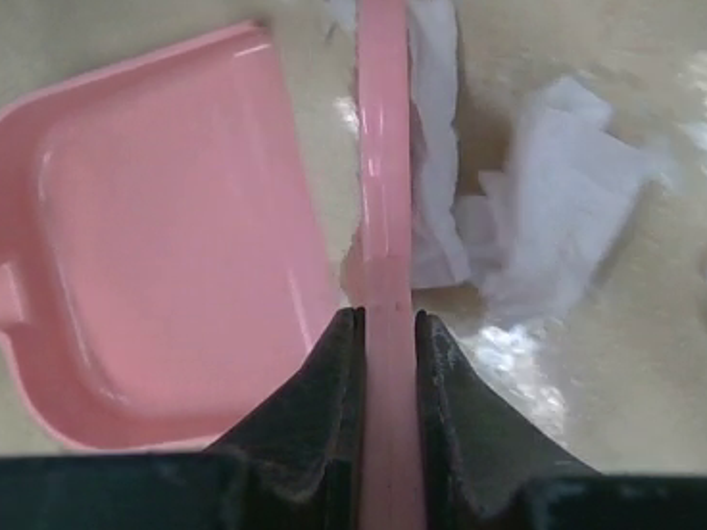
Measured from the camera, the point at (308, 386) is 10.4 centimetres away.
Of the point at (681, 283) and the point at (210, 240), the one sitting further away is the point at (210, 240).
The offset in depth of the point at (558, 233) relative to the point at (321, 392) is 12.8 centimetres.
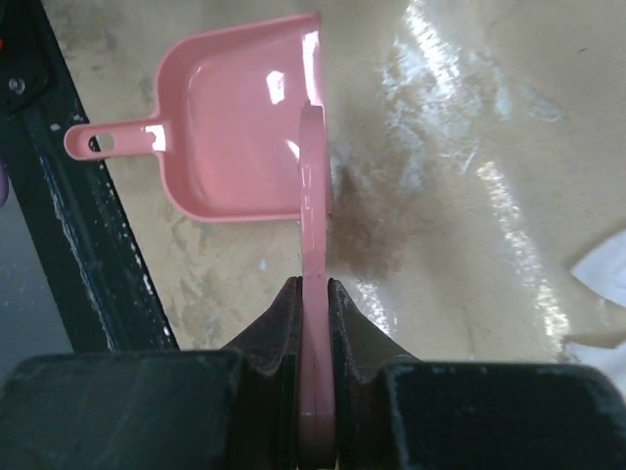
Measured from the camera, the point at (147, 249) is 34.2 centimetres away.
Of the point at (521, 202) and the point at (203, 425), the one sitting further away is the point at (521, 202).
The offset in depth of the point at (422, 340) relative to the point at (316, 401) is 17.5 centimetres.
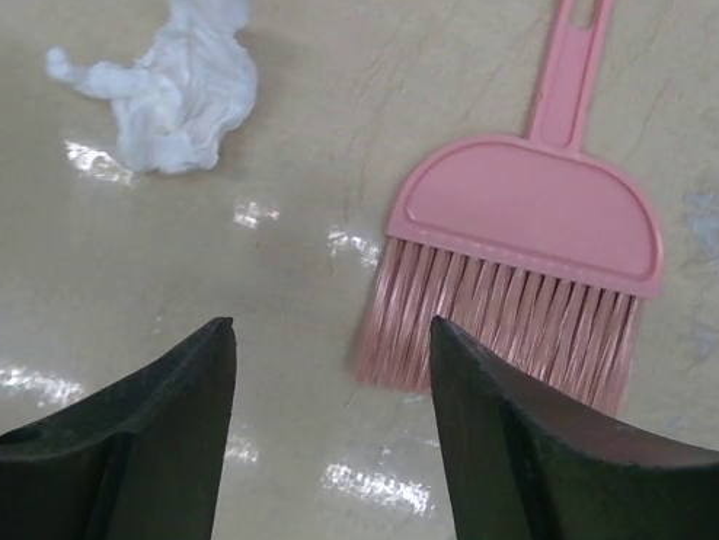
Measured from the camera, the point at (181, 115) is 21.3 centimetres away.
Of the point at (569, 449) and the point at (550, 261), the one sitting further away is the point at (550, 261).
The offset in depth of the point at (628, 166) relative to the point at (216, 159) is 3.6 centimetres.
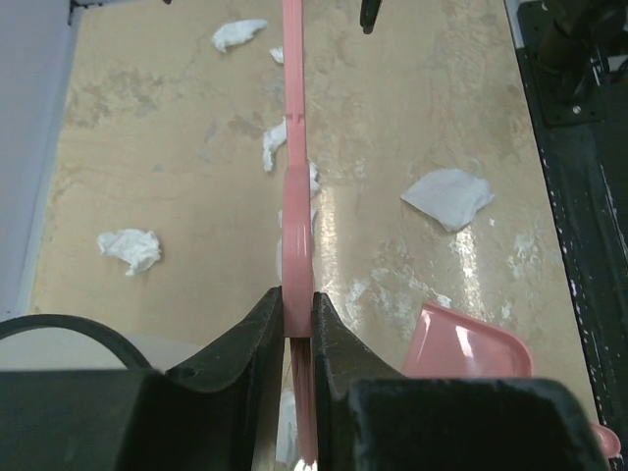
Measured from the camera, the point at (415, 201) is 48.0 centimetres away.
Of the point at (459, 249) and the point at (75, 144), the one sitting further away is the point at (75, 144).
The offset in depth of the point at (186, 116) relative to the point at (287, 57) is 42.5 centimetres.
